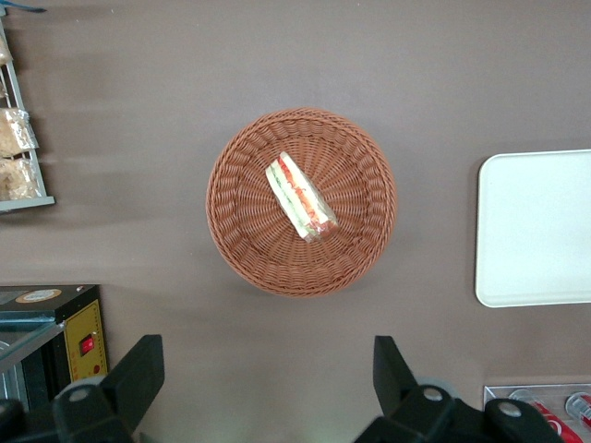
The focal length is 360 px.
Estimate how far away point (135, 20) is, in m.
0.560
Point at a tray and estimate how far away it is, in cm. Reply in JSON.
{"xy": [536, 231], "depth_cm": 60.8}
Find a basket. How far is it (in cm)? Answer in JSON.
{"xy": [240, 240], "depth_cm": 59.7}
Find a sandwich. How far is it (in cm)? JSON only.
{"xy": [301, 197], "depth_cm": 50.3}
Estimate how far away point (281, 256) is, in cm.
61.1
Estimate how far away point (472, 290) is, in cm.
62.9
